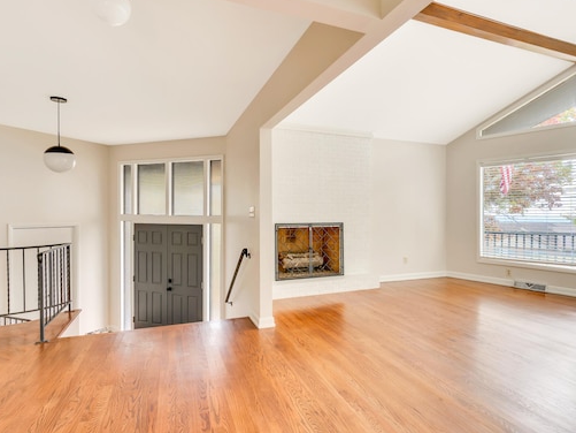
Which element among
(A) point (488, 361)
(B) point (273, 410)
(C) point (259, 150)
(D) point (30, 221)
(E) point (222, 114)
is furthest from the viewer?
(D) point (30, 221)

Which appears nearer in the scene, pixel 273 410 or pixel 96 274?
pixel 273 410

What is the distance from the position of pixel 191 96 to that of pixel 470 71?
3956mm

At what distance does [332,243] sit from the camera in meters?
5.65

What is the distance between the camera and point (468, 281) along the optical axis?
6.07 meters

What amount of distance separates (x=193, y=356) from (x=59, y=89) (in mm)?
3186

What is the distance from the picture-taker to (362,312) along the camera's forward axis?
4345 millimetres

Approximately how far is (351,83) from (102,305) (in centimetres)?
612

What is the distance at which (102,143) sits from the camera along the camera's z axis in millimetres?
6579

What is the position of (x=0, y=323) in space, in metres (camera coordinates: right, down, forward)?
(-4.21, 1.58, 5.21)

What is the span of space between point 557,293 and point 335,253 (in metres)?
3.73

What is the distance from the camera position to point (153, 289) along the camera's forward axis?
657cm

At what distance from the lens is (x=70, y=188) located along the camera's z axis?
20.4 feet

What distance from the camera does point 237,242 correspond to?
5.01m

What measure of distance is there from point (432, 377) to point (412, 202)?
4.39 metres

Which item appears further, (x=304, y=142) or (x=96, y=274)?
(x=96, y=274)

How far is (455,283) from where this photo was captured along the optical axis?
5.89 metres

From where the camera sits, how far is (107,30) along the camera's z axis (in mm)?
2657

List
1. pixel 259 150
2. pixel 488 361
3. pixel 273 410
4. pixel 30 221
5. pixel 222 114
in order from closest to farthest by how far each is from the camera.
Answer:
pixel 273 410 < pixel 488 361 < pixel 259 150 < pixel 222 114 < pixel 30 221

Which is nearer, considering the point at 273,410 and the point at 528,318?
the point at 273,410

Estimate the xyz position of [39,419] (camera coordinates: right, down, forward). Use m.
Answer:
(-1.57, 1.30, 2.23)

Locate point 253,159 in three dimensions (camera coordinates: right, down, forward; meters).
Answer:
(-0.41, -0.71, 4.13)

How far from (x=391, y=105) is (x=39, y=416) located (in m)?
5.37
